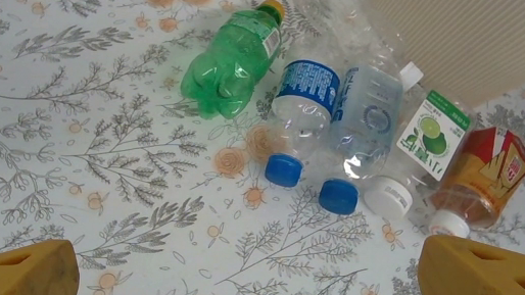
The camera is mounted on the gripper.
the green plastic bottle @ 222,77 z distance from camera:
33.5 centimetres
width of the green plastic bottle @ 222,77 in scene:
5.5 centimetres
